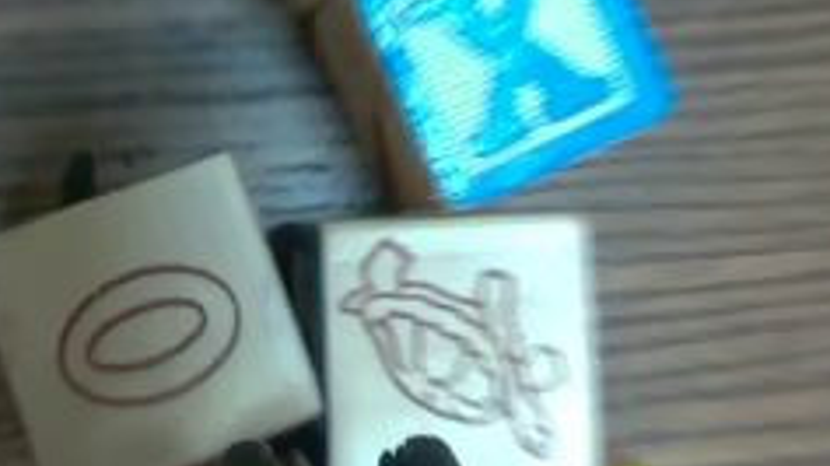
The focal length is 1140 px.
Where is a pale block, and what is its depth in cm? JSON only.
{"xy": [131, 289], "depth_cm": 12.0}
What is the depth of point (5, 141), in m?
0.150
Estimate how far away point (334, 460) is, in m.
0.122
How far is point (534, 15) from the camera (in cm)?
12.9
